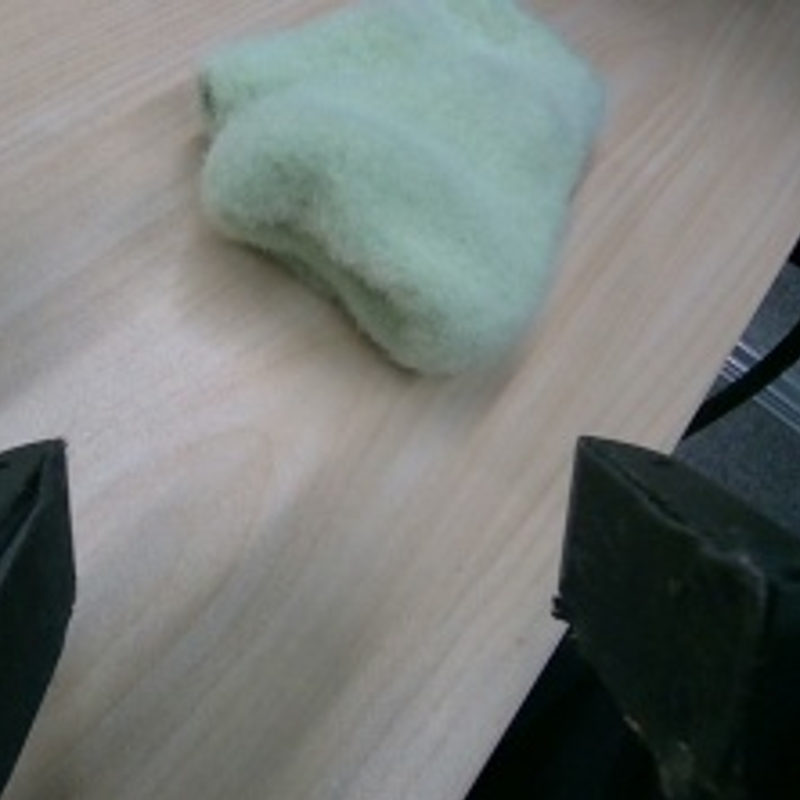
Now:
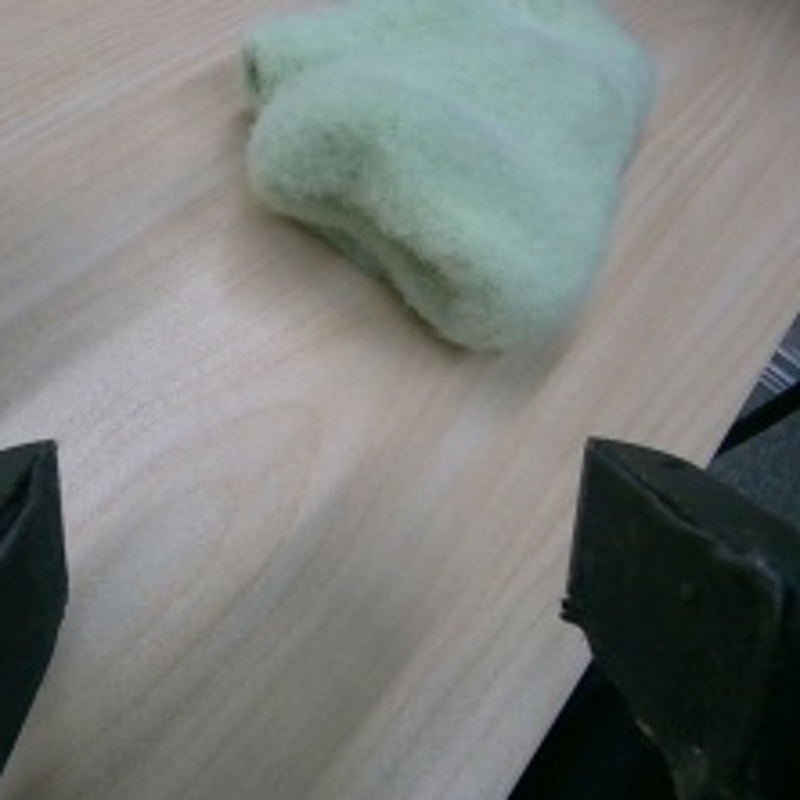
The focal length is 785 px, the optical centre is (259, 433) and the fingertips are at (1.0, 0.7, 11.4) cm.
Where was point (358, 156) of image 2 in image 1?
[307, 186]
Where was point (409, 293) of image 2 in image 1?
[361, 318]
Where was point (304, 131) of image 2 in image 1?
[254, 161]
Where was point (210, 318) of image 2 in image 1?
[164, 344]
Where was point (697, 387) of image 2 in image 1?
[645, 405]
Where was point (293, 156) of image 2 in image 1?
[244, 185]
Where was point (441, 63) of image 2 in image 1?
[392, 89]
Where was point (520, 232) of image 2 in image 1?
[467, 259]
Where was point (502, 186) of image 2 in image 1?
[450, 215]
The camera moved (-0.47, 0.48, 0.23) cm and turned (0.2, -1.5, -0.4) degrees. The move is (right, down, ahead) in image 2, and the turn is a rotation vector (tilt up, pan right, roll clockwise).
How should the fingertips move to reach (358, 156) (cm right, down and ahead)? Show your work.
Same point in image 1: (307, 186)
Lens distortion: small
With the camera's turn undone = (307, 186) rotated by (-0.2, 1.5, 0.4) degrees = (329, 189)
Shift in y = 189 − 156 = 33 px
Pixels from centre = 189 − 433 = -244 px
Depth = (focal length × move down − pixels from centre × move ahead) / shift = (785 × 0.48 − (-244) × 0.23) / 33 = (376.8 − (-56.12)) / 33 = 432.92 / 33 = 13.1 cm
Right of the camera = (x − centre x) × depth / focal length = (358 − 259) × 13.1 / 785 = 1.7 cm
Down from the camera = (y − centre y) × depth / focal length = (156 − 433) × 13.1 / 785 = -4.6 cm
From the fingertips = (right, down, depth) − fingertips = (1.7, -4.6, 13.1) − (1.0, 0.7, 11.4) = (0.7, -5.3, 1.7) cm
Between the fingers? no
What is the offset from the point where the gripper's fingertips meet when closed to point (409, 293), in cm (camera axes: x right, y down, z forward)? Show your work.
Same point in image 1: (361, 318)
Lens distortion: small
With the camera's turn undone = (361, 318) rotated by (-0.2, 1.5, 0.4) degrees = (383, 321)
Shift in y = 321 − 293 = 28 px
Pixels from centre = 321 − 433 = -112 px
Depth = (focal length × move down − pixels from centre × move ahead) / shift = (785 × 0.48 − (-112) × 0.23) / 28 = (376.8 − (-25.76)) / 28 = 402.56 / 28 = 14.4 cm
Right of the camera = (x − centre x) × depth / focal length = (409 − 259) × 14.4 / 785 = 2.8 cm
Down from the camera = (y − centre y) × depth / focal length = (293 − 433) × 14.4 / 785 = -2.6 cm
From the fingertips = (right, down, depth) − fingertips = (2.8, -2.6, 14.4) − (1.0, 0.7, 11.4) = (1.8, -3.3, 3.0) cm
Between the fingers? no
